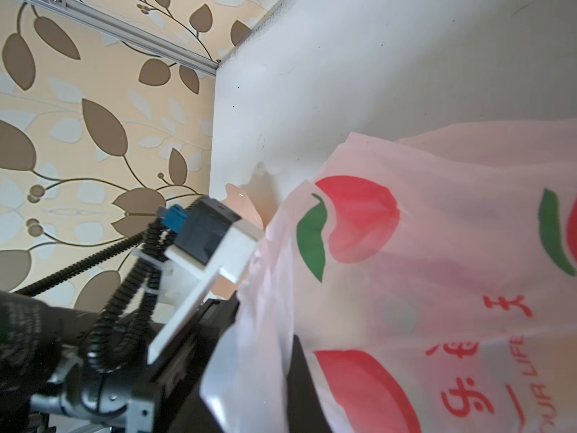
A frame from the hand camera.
**what depth is the spot at (238, 219) at
A rough figure will do. Answer in a sentence.**
It's 0.16 m away.

**What distance is the spot at (229, 94) from the camera at? A rough figure will do. Tell me briefly.**
0.66 m, roughly.

**How far is the spot at (286, 35) from me, looking through this camera? A rough figure will do. Answer in a sentence.**
It's 0.46 m away.

**Looking at this photo, is the spot at (198, 19) or the spot at (317, 404) farther from where the picture was taken? Tell me briefly.**
The spot at (198, 19), I'd say.

**Quick one: depth of the spot at (312, 90)? A rough figure will do. Answer in a sentence.**
The spot at (312, 90) sits about 0.40 m away.

**Estimate the camera's range to the spot at (10, 304). A rough figure will do. Answer in a sentence.**
That's 0.12 m.

